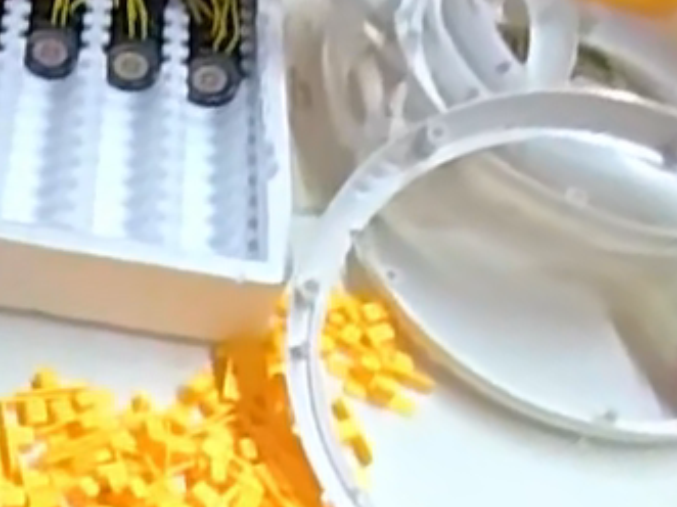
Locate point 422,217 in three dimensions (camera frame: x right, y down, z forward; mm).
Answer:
(32, -15, 548)

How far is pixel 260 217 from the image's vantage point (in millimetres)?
479

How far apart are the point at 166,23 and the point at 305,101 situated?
77 millimetres

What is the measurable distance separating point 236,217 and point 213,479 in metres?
0.107

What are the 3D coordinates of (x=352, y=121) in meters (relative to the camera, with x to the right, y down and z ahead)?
(0.005, -0.054, 0.547)

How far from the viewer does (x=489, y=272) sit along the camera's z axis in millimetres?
540

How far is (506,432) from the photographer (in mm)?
491

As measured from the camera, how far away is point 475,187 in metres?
0.567

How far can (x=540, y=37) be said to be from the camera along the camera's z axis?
62.4cm

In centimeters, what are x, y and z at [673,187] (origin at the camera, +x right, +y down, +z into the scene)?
(11.5, -2.4, 50.0)

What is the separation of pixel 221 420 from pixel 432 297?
0.103 metres

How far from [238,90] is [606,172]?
0.144 m

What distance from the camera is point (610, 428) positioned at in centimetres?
49.2

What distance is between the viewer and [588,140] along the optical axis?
1.598ft

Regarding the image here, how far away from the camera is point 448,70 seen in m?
0.543

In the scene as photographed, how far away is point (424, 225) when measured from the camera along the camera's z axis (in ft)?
1.786

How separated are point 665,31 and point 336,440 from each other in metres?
0.322
